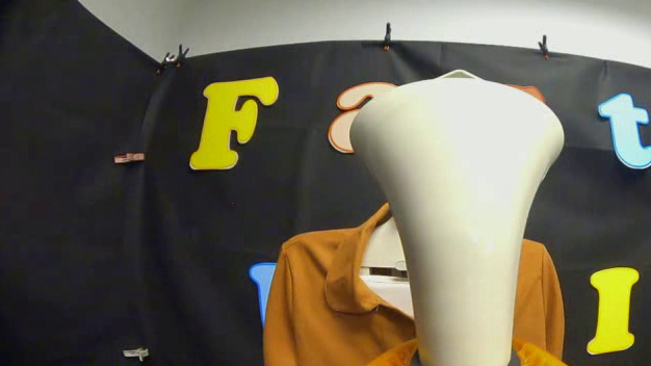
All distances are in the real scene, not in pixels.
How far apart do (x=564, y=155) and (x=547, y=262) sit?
528 mm

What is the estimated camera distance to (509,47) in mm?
885

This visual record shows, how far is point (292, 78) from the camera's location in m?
1.00

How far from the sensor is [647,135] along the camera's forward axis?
0.67 metres

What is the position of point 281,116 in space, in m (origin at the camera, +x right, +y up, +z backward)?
(-0.137, 0.209, -0.961)

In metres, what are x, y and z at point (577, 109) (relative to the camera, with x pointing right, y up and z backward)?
(0.696, 0.258, -0.756)

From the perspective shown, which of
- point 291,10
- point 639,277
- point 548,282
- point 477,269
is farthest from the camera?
point 291,10

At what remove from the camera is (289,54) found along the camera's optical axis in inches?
40.83

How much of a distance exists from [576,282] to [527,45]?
0.88 m

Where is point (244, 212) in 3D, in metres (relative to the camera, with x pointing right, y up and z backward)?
(-0.221, -0.085, -0.894)

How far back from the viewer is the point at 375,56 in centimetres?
97.6

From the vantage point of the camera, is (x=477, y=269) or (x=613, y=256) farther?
(x=613, y=256)

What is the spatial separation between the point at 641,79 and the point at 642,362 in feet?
3.67

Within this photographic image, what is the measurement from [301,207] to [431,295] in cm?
77.8

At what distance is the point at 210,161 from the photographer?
0.96 meters

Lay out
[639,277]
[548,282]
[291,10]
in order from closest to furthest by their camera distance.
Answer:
[548,282]
[639,277]
[291,10]

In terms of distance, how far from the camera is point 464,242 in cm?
9.1

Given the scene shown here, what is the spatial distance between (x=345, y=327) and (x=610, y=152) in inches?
33.91

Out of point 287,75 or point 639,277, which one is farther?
point 287,75

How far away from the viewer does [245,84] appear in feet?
3.34

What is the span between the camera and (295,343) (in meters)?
0.43

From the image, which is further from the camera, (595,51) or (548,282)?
(595,51)

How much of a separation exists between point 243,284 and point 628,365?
3.728 feet
